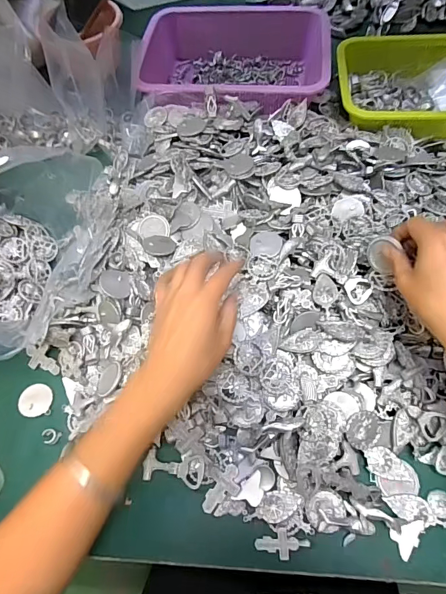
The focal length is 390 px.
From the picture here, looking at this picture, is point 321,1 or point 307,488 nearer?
point 307,488

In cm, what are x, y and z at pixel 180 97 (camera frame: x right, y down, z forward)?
(-6.4, -30.1, 58.4)

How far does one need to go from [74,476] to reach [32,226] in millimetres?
346

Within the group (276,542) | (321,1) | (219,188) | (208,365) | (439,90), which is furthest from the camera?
(321,1)

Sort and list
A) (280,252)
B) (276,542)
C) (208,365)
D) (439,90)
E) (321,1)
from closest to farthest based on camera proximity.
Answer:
(208,365) → (276,542) → (280,252) → (439,90) → (321,1)

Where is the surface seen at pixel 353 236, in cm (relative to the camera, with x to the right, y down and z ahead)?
(15.2, -7.1, 45.4)

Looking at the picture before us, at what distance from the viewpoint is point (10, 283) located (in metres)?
0.476

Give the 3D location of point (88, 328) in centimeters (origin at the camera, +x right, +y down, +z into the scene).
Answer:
(-15.6, 3.6, 45.4)

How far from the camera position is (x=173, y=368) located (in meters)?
0.309

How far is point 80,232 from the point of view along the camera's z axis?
52.9 cm

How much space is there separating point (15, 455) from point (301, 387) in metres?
0.306

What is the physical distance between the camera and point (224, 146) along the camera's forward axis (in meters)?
0.528

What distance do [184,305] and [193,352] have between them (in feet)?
0.130

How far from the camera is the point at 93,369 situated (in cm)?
44.6

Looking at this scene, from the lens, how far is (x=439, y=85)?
598 mm

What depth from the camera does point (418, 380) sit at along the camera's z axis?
0.385 m

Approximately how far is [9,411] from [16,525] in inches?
6.53

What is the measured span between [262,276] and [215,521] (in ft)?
0.811

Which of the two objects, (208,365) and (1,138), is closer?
(208,365)

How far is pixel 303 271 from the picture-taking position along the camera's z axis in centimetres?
44.4

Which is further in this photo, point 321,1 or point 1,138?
point 321,1

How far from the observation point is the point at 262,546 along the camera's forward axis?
1.188ft

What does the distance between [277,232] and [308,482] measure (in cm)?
26.6
